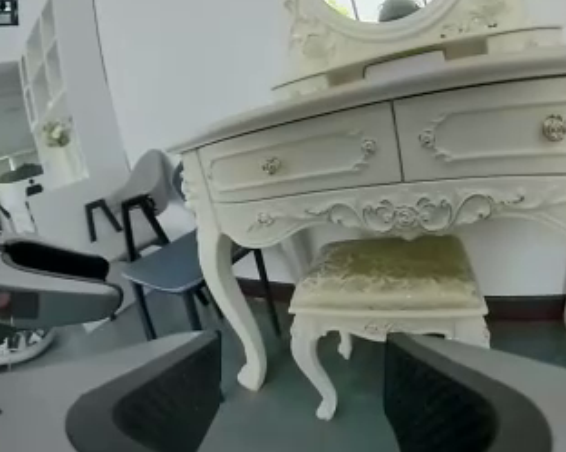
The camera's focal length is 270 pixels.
> Find the depth of the carved white worktop at (x=452, y=164).
317 millimetres
> Find the depth of the point at (x=465, y=149).
299 millimetres
> Find the depth of the point at (x=526, y=37).
335 millimetres
> Find the depth of the point at (x=305, y=196).
448 millimetres
> Find the depth of the point at (x=516, y=294).
665 millimetres
